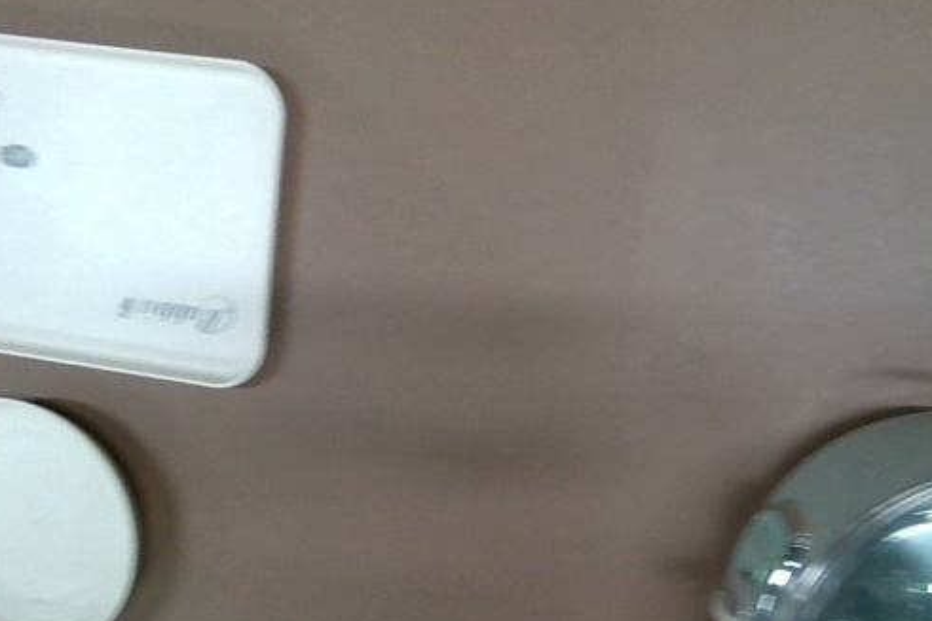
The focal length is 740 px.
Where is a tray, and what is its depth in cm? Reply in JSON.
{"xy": [112, 173], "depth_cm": 50.8}
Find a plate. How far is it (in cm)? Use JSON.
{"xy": [42, 519], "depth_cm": 55.0}
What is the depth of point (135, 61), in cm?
49.5
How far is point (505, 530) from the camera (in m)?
0.508
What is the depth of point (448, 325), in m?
0.493
